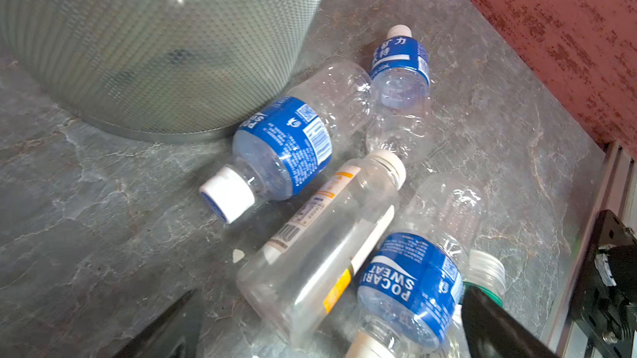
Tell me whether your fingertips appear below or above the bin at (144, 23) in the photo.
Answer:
Below
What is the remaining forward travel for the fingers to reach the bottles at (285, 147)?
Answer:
Around 9.6 centimeters
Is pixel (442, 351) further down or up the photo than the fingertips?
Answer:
Down
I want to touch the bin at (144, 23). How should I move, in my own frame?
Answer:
8.2 centimeters left, then 8.4 centimeters up, then 6.8 centimeters forward
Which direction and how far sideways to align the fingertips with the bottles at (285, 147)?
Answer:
2.9 centimeters left
